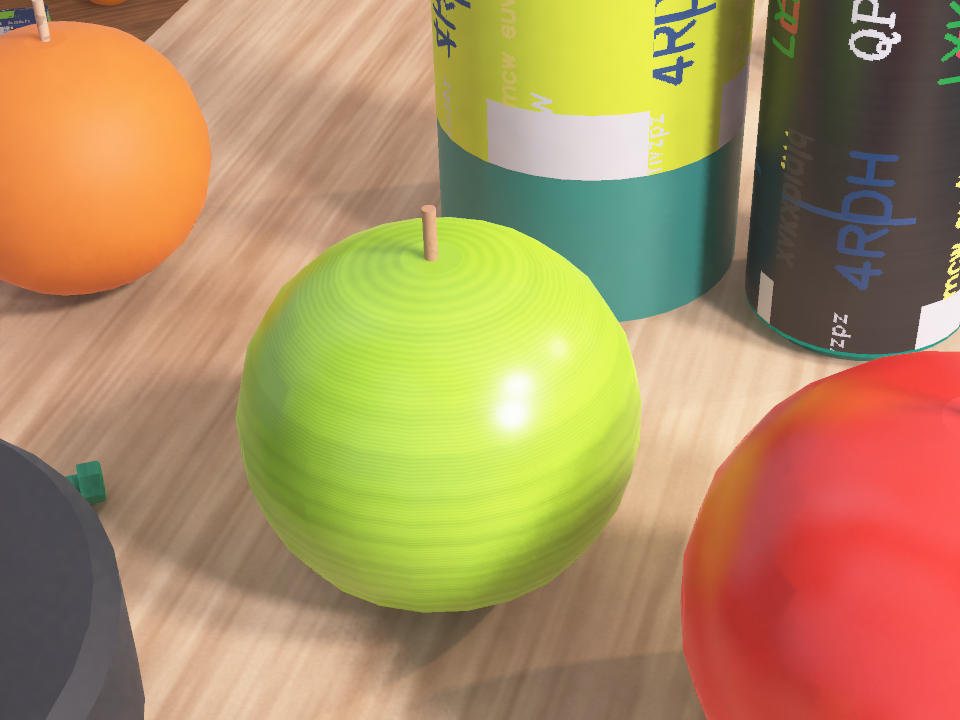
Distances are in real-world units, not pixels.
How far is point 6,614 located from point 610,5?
6.87 inches

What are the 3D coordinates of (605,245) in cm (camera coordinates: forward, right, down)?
(37.9, 2.9, -2.7)

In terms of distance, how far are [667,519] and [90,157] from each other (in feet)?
0.503

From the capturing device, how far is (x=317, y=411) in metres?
0.277

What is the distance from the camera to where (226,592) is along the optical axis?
0.321 metres

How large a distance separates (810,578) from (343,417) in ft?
0.282

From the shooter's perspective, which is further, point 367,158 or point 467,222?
point 367,158

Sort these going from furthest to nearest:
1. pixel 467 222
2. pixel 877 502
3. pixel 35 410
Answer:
pixel 35 410 → pixel 467 222 → pixel 877 502

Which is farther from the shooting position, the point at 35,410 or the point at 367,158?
the point at 367,158

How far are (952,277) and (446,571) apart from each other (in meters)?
0.150

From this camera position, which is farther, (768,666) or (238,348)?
(238,348)

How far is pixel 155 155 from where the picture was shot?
1.236 feet

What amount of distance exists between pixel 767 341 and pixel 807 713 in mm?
165

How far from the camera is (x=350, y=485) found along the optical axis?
10.84 inches

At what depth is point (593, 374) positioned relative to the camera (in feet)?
0.932

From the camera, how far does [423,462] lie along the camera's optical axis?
0.891 ft

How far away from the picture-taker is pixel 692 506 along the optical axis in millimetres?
338

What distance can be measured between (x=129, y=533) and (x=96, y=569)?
0.058 meters

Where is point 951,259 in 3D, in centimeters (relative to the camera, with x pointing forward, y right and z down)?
(36.0, 10.5, -2.2)

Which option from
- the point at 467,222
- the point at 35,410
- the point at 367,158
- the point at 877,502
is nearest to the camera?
the point at 877,502

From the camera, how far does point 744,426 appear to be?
0.359m

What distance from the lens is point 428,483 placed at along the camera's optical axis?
0.893 ft

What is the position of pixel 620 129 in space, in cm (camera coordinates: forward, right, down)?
(36.0, 3.1, -5.1)
